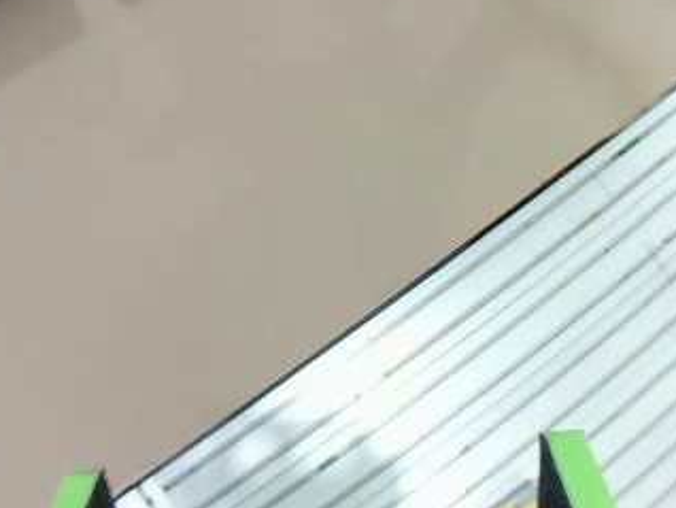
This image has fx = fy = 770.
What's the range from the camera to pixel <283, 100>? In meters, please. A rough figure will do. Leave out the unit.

0.53

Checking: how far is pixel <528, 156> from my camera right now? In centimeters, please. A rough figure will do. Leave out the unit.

53

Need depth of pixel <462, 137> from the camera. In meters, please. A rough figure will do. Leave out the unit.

0.53

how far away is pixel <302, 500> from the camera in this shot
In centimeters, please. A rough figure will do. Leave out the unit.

62

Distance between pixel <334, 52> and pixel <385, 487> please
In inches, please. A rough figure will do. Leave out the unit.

14

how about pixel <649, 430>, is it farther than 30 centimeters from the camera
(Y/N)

Y

